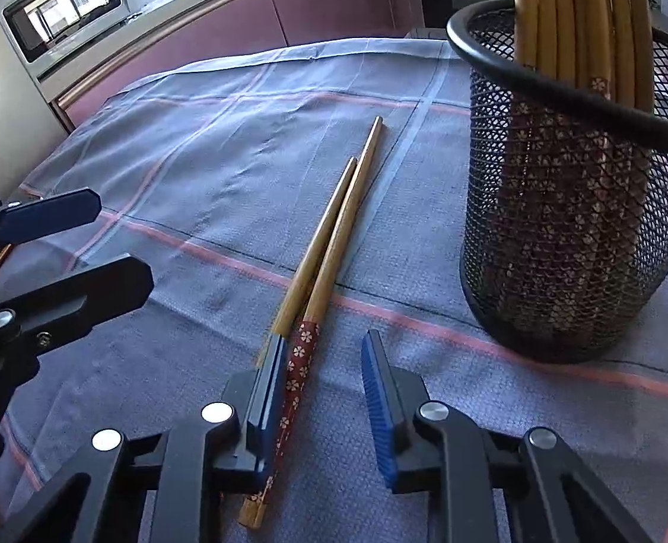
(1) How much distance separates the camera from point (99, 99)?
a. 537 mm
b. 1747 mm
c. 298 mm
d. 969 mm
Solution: a.
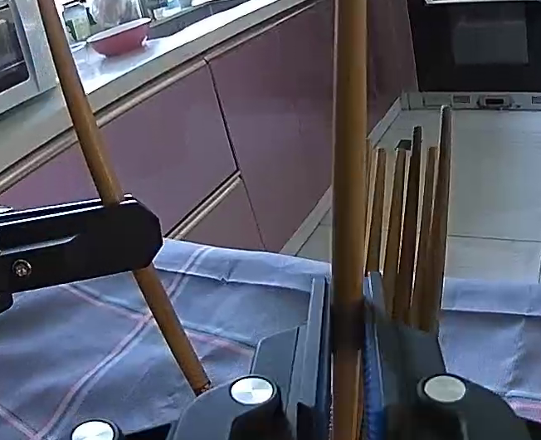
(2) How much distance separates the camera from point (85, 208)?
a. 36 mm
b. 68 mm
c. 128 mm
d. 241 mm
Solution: c.
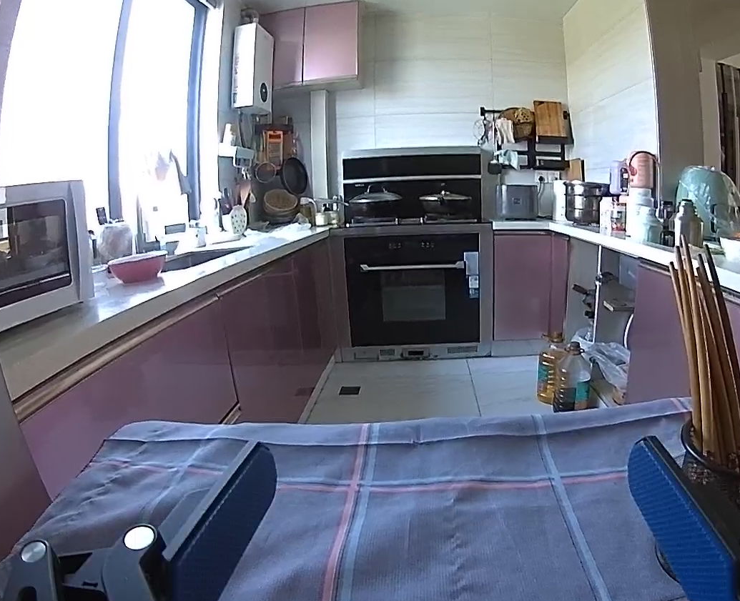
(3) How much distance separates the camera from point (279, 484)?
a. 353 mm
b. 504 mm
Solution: a.
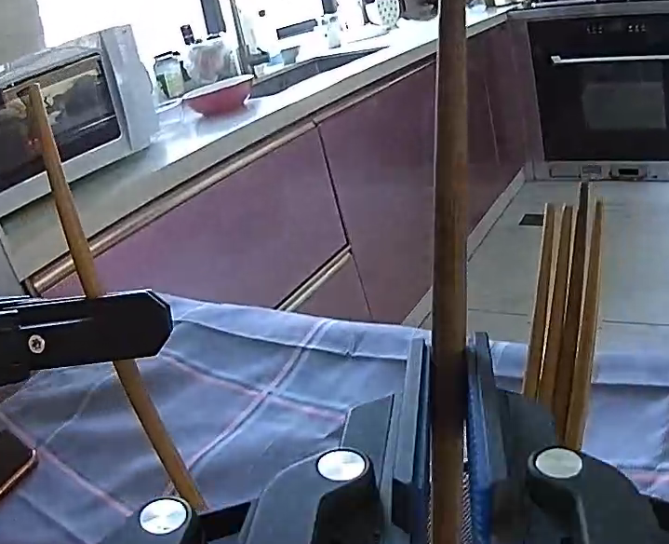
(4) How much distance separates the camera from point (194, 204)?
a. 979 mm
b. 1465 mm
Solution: a.
